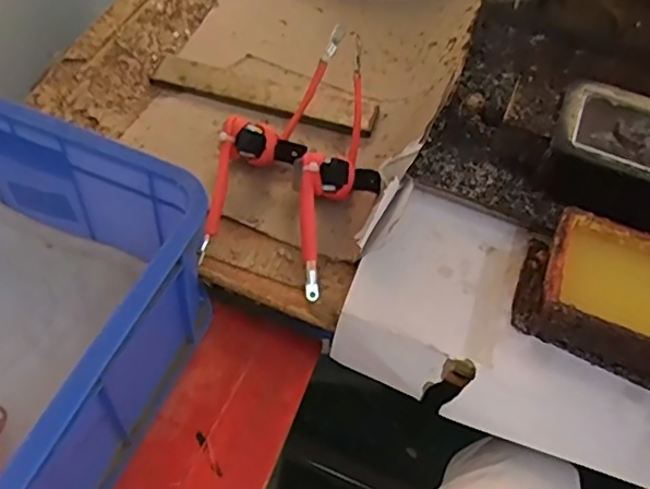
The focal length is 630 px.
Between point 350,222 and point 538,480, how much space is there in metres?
0.332

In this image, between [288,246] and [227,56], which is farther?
[227,56]

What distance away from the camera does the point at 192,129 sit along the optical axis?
804mm

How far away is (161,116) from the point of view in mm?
809

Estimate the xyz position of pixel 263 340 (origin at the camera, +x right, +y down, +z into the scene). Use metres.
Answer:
(-0.067, 0.104, 0.679)

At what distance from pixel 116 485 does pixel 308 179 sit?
1.155 ft

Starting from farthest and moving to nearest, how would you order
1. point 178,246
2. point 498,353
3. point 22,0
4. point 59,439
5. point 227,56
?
point 22,0 → point 227,56 → point 498,353 → point 178,246 → point 59,439

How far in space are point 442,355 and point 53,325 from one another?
1.333ft

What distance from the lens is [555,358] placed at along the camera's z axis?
24.46 inches

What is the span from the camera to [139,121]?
2.599ft

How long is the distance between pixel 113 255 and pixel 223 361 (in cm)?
16.9

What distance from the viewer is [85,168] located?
22.92 inches

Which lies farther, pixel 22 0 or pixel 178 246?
pixel 22 0

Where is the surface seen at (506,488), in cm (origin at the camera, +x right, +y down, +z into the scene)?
(17.2, 23.1, 59.4)

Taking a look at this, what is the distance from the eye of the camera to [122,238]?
0.660 m

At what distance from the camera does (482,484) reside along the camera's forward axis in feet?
1.933

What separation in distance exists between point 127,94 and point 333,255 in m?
0.365

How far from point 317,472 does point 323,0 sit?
0.836 meters

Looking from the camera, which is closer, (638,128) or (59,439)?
(59,439)

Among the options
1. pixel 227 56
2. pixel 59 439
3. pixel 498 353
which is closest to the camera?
pixel 59 439

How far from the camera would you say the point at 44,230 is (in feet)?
2.316

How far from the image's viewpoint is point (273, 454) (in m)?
0.609

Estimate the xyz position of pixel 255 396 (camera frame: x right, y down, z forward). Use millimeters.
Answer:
(-71, 156, 643)
